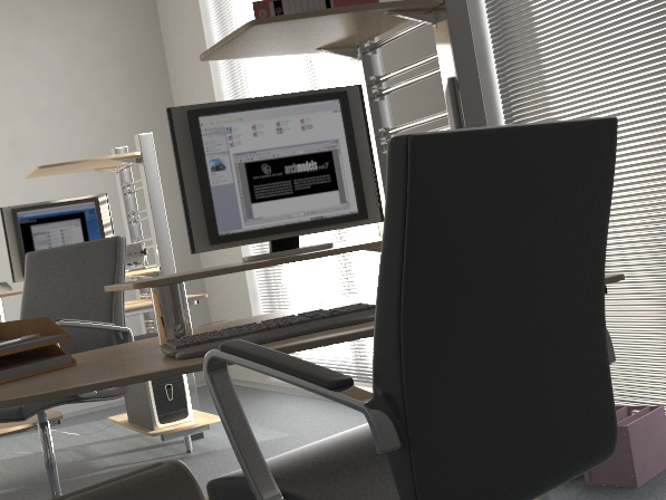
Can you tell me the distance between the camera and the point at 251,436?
1.63 meters

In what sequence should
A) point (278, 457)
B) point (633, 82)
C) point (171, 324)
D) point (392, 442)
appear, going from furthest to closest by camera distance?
point (633, 82) → point (171, 324) → point (278, 457) → point (392, 442)

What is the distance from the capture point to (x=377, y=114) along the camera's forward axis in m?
2.94

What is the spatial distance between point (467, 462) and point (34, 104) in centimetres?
578

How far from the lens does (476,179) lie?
137 centimetres

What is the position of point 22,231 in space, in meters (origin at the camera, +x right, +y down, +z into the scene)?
(-1.53, -0.09, 5.00)

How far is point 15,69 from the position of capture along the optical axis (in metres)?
6.59

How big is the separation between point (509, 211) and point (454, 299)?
0.16 meters

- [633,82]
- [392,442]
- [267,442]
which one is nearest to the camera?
[392,442]

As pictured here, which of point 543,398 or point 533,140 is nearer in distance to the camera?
point 533,140

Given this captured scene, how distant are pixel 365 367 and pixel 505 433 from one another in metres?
3.77

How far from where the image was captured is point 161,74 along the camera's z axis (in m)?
7.03

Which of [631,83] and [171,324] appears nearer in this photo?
[171,324]

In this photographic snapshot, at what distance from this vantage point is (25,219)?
5.00 metres

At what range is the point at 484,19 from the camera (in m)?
3.88

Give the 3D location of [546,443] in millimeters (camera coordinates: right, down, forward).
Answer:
(335, 304, 1539)

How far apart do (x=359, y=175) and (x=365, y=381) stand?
2.79 metres

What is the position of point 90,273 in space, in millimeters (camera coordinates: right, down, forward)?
(-925, 91, 3865)

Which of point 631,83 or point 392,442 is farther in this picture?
point 631,83

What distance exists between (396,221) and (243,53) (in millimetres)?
1564

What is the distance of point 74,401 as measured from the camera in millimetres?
3531

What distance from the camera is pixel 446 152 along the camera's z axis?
132 cm

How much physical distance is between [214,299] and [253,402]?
1242 millimetres
